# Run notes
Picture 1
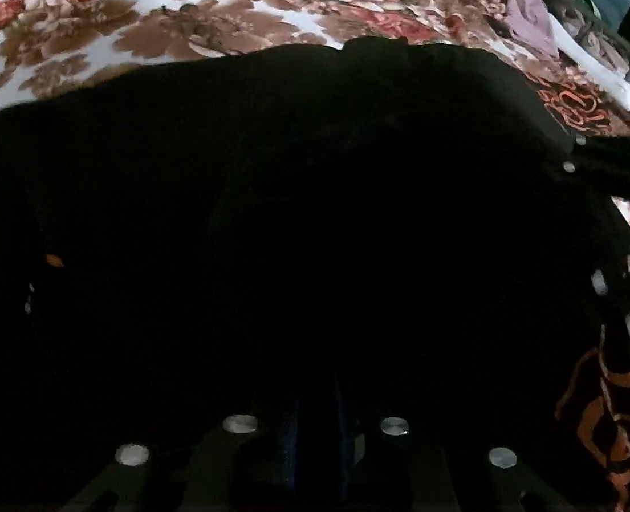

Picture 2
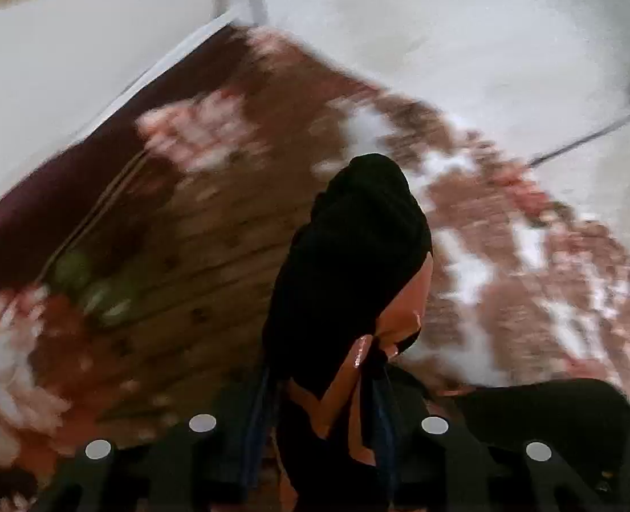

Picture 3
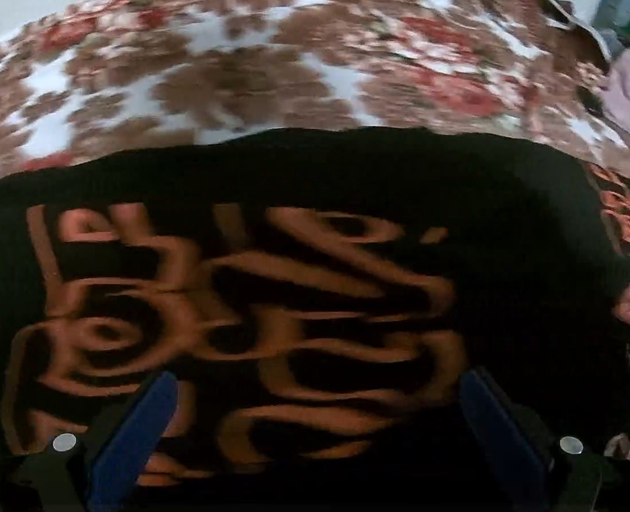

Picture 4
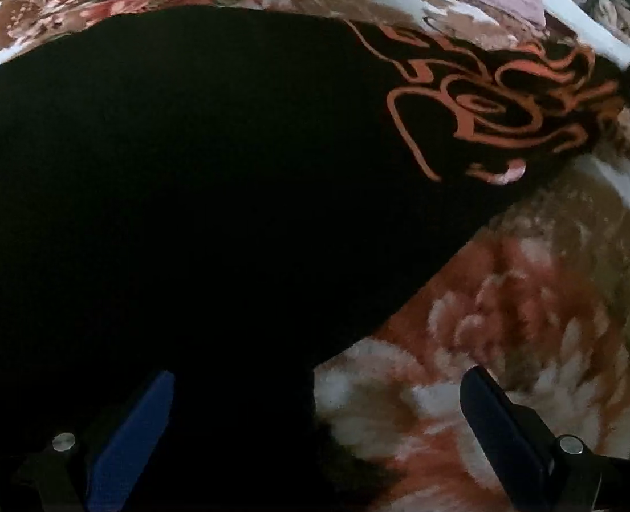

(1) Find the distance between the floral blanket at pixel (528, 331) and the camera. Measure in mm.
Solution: 134
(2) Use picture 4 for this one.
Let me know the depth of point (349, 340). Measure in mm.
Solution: 124
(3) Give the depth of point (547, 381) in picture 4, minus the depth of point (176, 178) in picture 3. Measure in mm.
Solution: -106
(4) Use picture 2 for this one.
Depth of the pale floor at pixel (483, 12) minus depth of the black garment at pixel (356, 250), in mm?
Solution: 385
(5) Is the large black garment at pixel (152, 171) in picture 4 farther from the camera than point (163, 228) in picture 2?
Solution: No
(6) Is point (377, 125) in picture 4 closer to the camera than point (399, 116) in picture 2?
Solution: Yes
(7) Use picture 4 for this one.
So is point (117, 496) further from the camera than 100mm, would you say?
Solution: No
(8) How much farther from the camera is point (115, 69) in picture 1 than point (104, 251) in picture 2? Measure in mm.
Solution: 55
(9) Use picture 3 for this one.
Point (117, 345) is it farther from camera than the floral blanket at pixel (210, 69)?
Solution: No
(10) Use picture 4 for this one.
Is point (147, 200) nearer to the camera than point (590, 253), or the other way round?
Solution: point (147, 200)
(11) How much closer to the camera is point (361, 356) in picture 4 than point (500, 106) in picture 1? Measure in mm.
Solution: 210
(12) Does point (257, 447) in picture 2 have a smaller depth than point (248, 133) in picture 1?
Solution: Yes
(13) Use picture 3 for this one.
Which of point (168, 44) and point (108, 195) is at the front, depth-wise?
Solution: point (108, 195)
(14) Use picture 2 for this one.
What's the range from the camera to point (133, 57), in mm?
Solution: 322
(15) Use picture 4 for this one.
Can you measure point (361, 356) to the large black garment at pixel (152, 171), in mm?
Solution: 108
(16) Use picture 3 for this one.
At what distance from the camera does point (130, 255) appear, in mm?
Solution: 208
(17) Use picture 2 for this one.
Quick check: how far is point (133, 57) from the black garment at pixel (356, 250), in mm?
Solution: 388
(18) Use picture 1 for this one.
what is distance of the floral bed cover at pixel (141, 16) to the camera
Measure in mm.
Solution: 348
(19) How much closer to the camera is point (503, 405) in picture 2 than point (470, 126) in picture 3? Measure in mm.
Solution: 127
